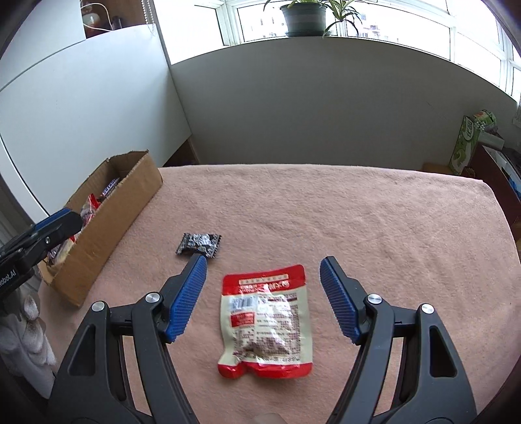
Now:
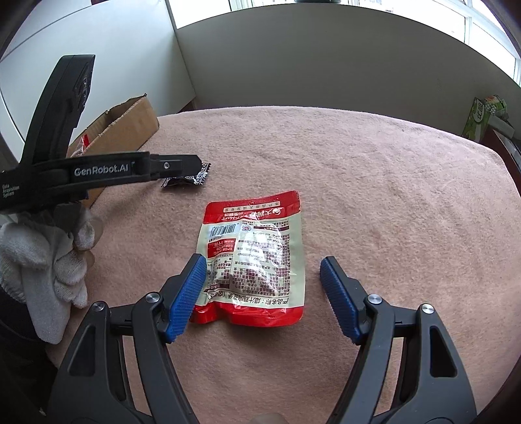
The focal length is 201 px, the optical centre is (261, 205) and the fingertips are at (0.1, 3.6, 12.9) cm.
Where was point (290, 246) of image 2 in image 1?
[299, 315]
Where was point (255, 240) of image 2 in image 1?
[271, 312]
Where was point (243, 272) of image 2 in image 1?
[264, 340]
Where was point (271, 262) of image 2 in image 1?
[285, 329]
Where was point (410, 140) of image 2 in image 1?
[402, 194]
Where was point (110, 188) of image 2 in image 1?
[123, 247]
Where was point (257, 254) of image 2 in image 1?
[273, 324]
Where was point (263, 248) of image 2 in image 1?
[277, 318]
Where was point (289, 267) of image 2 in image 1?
[299, 332]
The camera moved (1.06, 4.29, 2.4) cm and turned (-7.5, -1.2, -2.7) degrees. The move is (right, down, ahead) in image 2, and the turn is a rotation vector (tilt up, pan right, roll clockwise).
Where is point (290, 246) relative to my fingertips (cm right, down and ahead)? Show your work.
In image 1: (299, 315)
Lens distortion: too large to triangulate
Depth by eye ~ 12.3 cm
Right of the camera ~ 1.9 cm
Down from the camera ~ 2.6 cm
From the fingertips = (right, down, depth) - fingertips = (1.9, 2.6, 12.3) - (0.1, 3.6, 12.9) = (1.8, -1.0, -0.6) cm
Between the fingers? maybe
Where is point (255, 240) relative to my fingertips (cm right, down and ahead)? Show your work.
In image 1: (271, 312)
Lens distortion: too large to triangulate
Depth by eye ~ 12.7 cm
Right of the camera = (x - centre x) * depth / focal length = (255 - 261) * 12.7 / 201 = -0.4 cm
Down from the camera = (y - centre y) * depth / focal length = (240 - 205) * 12.7 / 201 = 2.2 cm
From the fingertips = (right, down, depth) - fingertips = (-0.4, 2.2, 12.7) - (0.1, 3.6, 12.9) = (-0.5, -1.4, -0.2) cm
Between the fingers? maybe
